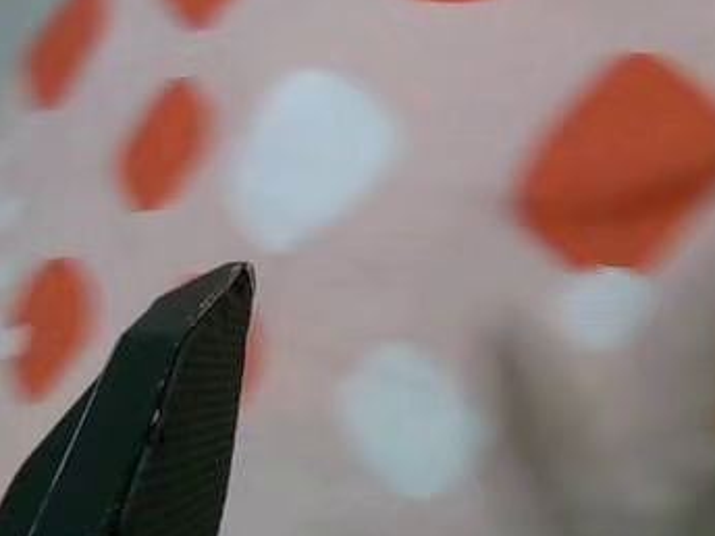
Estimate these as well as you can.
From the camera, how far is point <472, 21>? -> 22.4cm
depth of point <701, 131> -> 20.9cm
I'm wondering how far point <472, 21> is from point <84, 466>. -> 17.9cm
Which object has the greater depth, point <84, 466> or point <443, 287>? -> Point <443, 287>
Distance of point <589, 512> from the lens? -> 23.9cm
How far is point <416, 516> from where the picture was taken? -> 23.0cm
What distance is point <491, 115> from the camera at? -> 22.1cm
